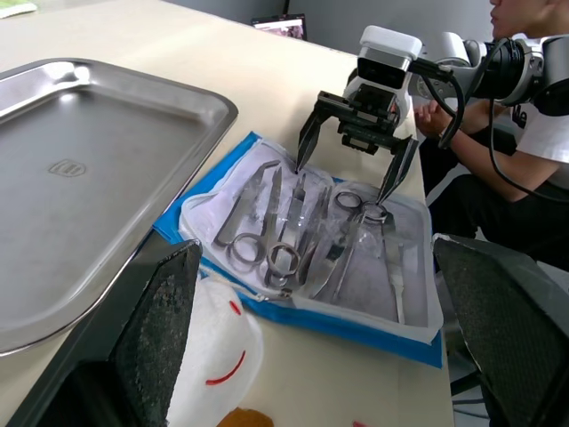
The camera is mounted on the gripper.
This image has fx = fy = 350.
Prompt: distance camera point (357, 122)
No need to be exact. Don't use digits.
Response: thirty-three centimetres

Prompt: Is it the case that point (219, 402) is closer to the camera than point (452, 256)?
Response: no

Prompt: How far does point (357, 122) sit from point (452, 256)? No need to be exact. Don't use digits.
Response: twenty-six centimetres

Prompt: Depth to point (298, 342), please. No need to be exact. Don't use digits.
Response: twenty centimetres

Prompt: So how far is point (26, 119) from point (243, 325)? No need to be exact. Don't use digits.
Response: twenty-nine centimetres

